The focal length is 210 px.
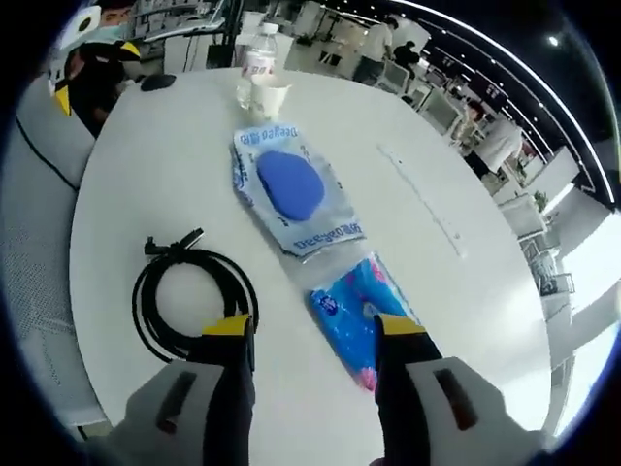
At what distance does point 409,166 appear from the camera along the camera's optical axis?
414mm

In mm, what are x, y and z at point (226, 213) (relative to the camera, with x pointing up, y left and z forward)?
(18, 95, 210)

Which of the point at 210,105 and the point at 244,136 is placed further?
the point at 210,105

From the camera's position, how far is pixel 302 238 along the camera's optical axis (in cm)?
20.8

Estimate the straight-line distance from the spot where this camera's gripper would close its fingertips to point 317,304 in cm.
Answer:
5.5

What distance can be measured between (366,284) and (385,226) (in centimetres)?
12.8

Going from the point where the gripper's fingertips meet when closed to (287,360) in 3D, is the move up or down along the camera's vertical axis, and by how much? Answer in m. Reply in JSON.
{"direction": "down", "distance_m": 0.060}

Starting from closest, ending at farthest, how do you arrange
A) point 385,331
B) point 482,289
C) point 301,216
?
point 385,331 < point 301,216 < point 482,289

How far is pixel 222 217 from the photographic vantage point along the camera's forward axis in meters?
0.206

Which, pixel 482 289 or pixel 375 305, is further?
pixel 482 289

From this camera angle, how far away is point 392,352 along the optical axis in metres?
0.069

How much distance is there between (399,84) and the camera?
204.5 cm

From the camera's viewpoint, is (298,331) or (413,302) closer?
(298,331)

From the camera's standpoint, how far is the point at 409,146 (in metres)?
0.489

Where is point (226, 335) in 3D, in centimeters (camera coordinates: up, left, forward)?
(-5.1, 4.2, 8.2)

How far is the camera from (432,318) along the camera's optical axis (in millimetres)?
222

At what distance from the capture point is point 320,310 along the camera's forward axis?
0.179 metres

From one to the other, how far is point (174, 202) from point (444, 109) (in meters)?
2.364

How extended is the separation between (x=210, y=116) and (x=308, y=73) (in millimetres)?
497

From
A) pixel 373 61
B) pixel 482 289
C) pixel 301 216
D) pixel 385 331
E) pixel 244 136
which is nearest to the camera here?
pixel 385 331

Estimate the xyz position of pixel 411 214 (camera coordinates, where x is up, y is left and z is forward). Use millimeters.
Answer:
(26, -167, 320)

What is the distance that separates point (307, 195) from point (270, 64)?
0.256m

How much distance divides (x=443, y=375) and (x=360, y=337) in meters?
0.136

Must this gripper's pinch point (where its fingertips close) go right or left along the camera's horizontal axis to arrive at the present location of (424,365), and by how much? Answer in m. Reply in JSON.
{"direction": "right", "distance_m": 0.030}

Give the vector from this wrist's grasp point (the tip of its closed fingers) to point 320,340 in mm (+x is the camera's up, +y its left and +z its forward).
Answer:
(-49, 5, 45)

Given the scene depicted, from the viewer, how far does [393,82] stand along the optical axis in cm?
209.9

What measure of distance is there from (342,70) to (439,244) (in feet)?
14.702
